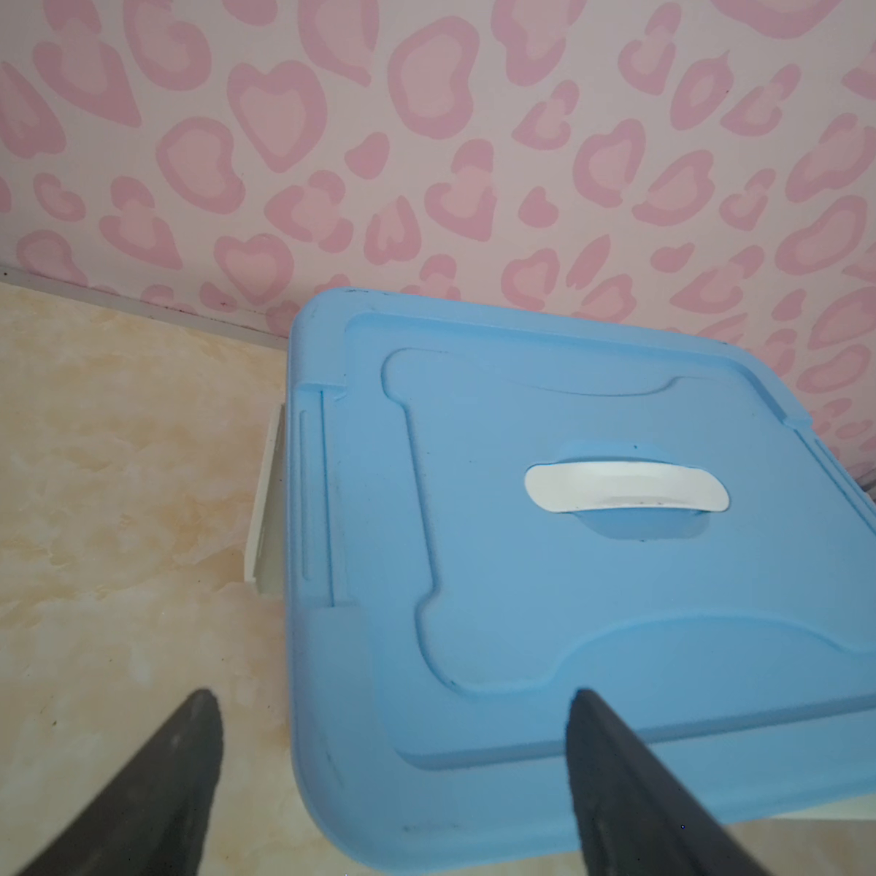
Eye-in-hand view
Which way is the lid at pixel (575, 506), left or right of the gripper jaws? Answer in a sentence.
Horizontally, the lid is offset from the gripper to the right.
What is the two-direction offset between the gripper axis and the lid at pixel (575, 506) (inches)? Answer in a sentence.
Move the gripper 3.5 inches to the right and 1.6 inches down.
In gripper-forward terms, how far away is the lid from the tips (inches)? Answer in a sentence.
The forward offset of the lid from the gripper's fingertips along the approach axis is 5.0 inches.
